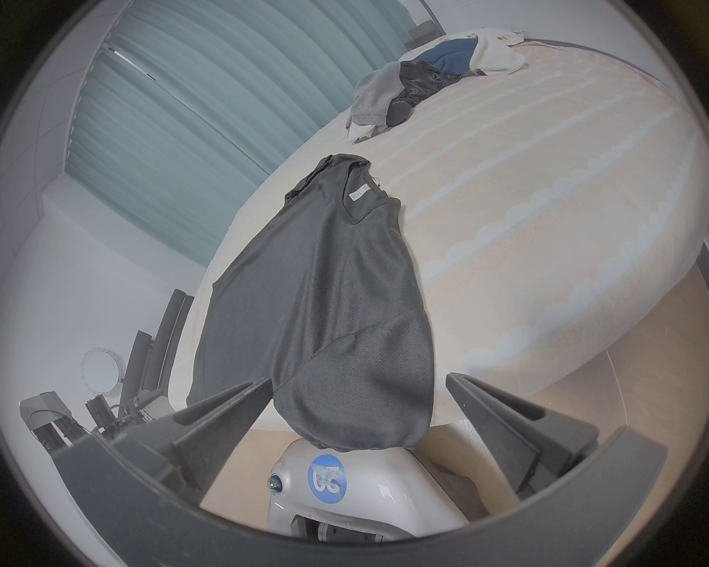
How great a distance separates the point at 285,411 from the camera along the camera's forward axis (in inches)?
6.65

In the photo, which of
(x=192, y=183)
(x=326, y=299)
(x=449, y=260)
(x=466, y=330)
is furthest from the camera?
(x=192, y=183)

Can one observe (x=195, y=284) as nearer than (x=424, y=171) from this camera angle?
No

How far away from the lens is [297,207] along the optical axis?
0.402 m

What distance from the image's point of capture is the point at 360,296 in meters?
0.180

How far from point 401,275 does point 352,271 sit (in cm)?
6.2

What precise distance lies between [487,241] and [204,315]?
2.641 feet

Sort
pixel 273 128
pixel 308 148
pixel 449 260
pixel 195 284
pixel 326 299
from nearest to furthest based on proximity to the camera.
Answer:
pixel 449 260 < pixel 326 299 < pixel 308 148 < pixel 273 128 < pixel 195 284

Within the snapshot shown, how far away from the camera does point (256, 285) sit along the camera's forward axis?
35.2 cm

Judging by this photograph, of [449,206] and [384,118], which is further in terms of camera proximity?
[384,118]

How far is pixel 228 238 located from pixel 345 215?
1.032 meters

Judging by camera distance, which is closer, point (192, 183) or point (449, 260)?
point (449, 260)

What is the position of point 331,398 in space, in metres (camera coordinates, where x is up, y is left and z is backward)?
(-0.100, 0.019, -0.151)

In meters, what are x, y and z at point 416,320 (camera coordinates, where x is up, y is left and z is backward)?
(-0.027, -0.046, -0.135)

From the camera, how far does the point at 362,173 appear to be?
290 millimetres

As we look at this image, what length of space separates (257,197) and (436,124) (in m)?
1.079

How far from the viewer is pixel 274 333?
0.243 m

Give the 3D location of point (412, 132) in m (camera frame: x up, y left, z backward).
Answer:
(0.278, -0.107, -0.285)

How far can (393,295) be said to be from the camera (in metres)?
0.156

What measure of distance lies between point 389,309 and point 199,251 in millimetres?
2719

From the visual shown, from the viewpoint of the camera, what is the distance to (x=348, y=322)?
17.6 centimetres

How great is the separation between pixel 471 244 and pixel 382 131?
39.0 centimetres

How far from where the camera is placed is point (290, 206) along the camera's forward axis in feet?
1.411
